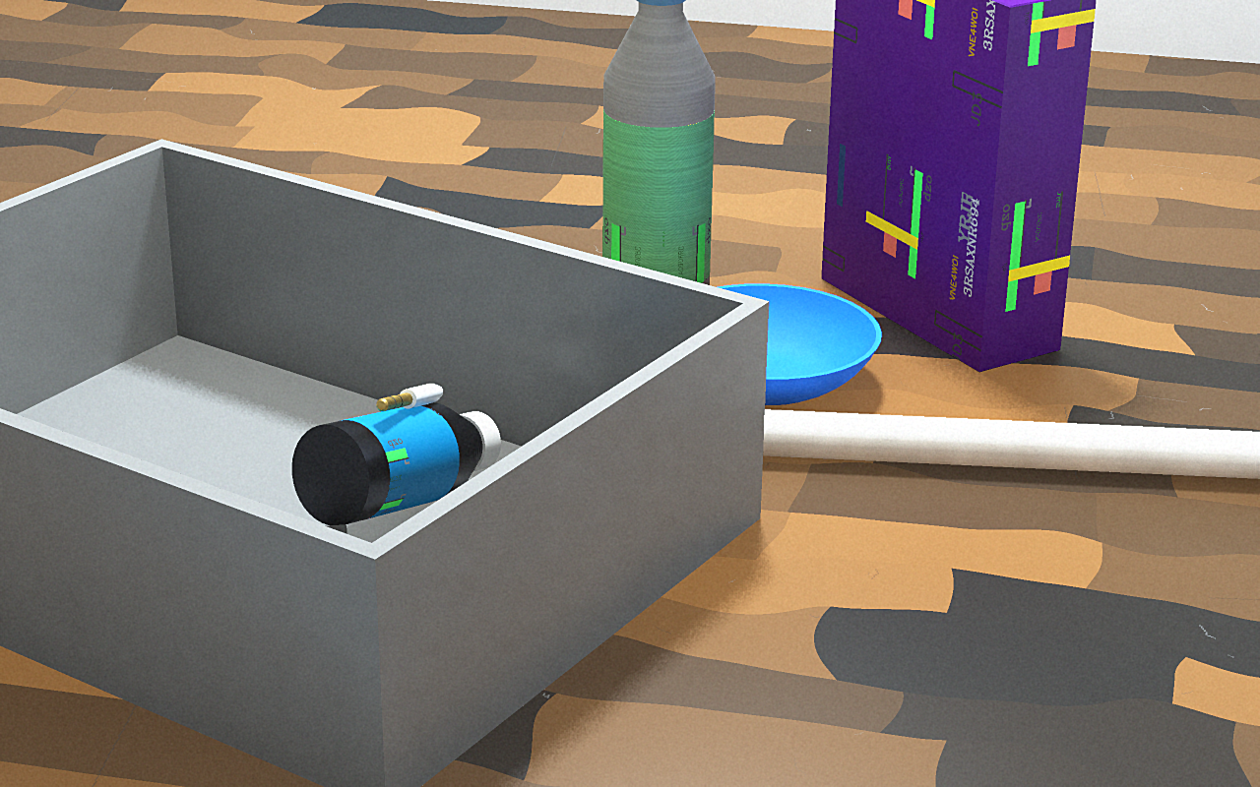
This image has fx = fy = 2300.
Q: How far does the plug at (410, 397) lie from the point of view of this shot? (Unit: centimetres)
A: It's 112.4 cm away.
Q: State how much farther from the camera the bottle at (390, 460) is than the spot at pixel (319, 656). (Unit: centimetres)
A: I'd say 16.6 cm.
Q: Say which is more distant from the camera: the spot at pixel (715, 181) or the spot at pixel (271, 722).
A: The spot at pixel (715, 181) is deeper.
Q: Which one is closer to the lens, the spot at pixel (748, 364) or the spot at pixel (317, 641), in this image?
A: The spot at pixel (317, 641) is closest.
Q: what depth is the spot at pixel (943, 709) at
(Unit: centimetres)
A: I'd estimate 101.3 cm.
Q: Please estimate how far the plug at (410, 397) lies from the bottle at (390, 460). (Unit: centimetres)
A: Around 4.3 cm.
